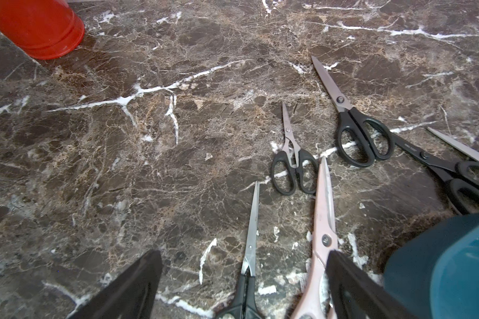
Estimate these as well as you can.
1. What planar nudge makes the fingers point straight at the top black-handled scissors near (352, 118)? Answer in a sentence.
Shift it 14.3 centimeters right and 2.6 centimeters up.
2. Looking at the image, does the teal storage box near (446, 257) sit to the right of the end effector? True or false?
true
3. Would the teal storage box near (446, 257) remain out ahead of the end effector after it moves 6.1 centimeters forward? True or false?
false
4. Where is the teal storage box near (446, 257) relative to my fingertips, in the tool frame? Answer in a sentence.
It's 15.4 centimeters right, 3.5 centimeters down and 2.7 centimeters forward.
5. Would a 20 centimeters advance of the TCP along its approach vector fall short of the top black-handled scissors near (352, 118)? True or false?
false
